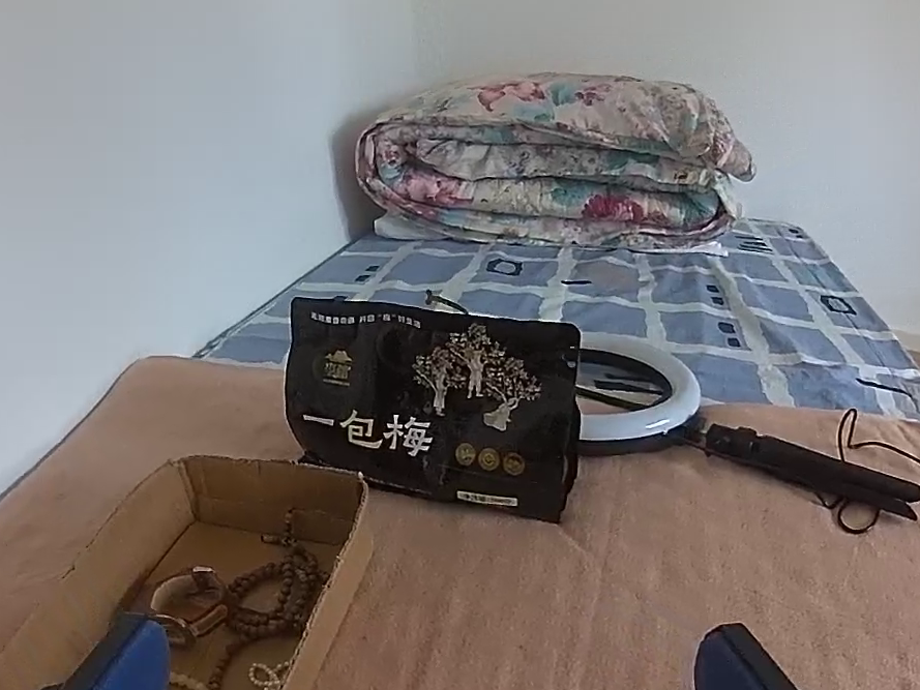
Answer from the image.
### Which half of the photo, left or right, would you crop off to get rid of the part of the box at (200, 510)?
left

### Suppose a sheet of paper hides the photo's left half. Would most of the box at (200, 510) be hidden?
yes

